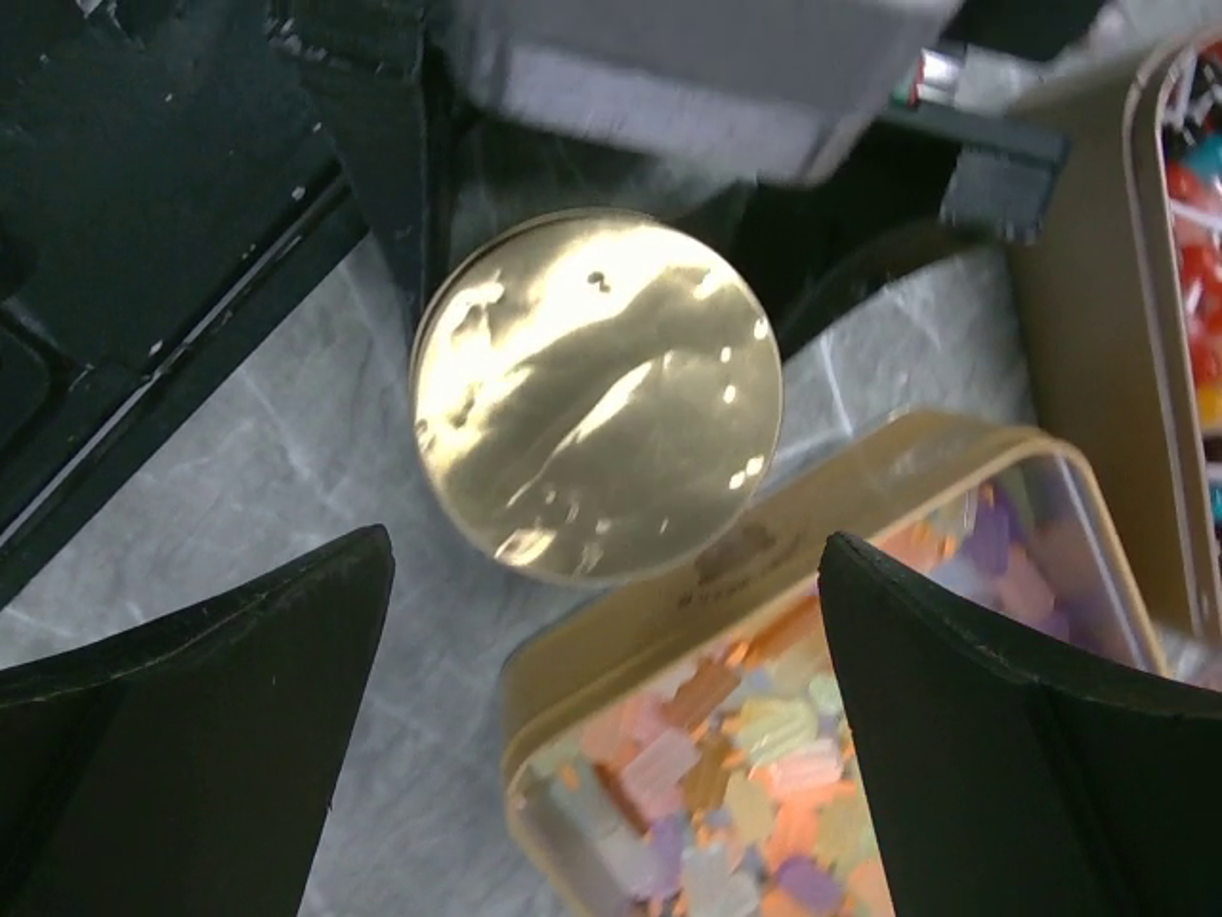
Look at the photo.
The physical width of the gold lid @ (596, 362) comes out to 3.1 in.
The gold lid @ (596, 362) sits 6.3 in from the camera.
